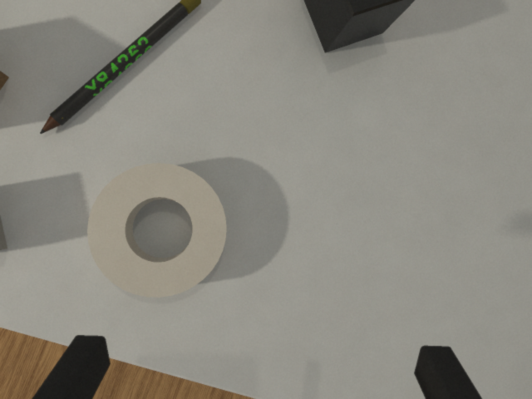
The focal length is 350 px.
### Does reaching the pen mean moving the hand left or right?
left

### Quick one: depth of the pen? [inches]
7.2in

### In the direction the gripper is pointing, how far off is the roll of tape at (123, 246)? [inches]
3.1in

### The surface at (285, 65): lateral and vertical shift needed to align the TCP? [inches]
0.4in to the right, 2.6in up

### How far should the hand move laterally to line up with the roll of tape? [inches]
2.7in to the left

